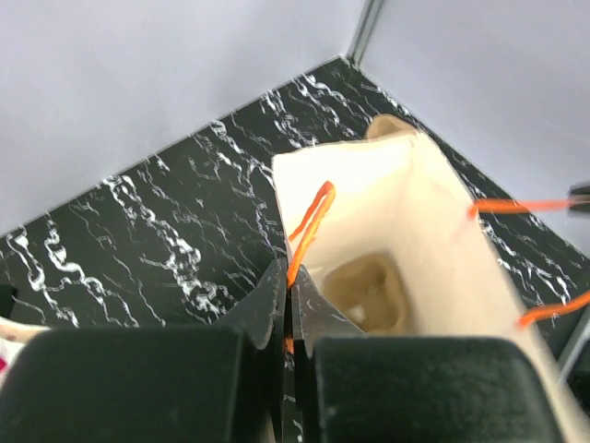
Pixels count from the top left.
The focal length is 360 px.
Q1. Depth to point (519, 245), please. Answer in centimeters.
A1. 70 centimeters, roughly.

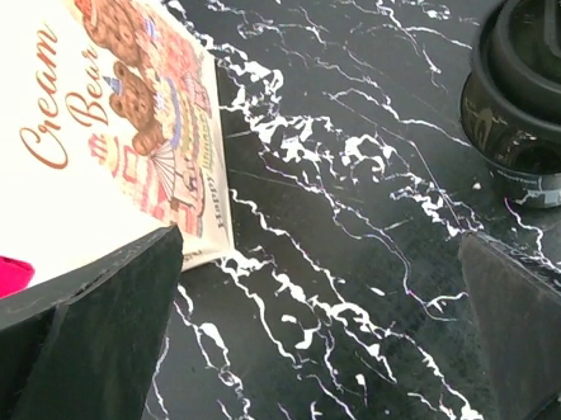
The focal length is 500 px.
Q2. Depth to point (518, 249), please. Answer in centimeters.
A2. 31 centimeters, roughly.

